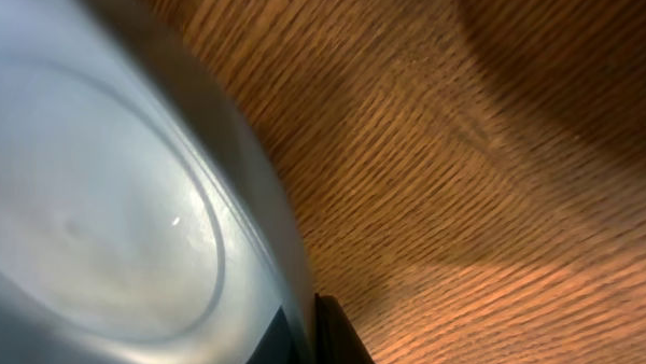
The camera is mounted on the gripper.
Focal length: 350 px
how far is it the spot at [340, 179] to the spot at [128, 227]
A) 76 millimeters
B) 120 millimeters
A
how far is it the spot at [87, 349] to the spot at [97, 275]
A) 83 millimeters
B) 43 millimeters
B
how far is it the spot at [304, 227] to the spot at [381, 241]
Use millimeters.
24 millimeters.
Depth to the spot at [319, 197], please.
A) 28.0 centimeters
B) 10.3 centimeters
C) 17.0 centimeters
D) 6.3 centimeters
B
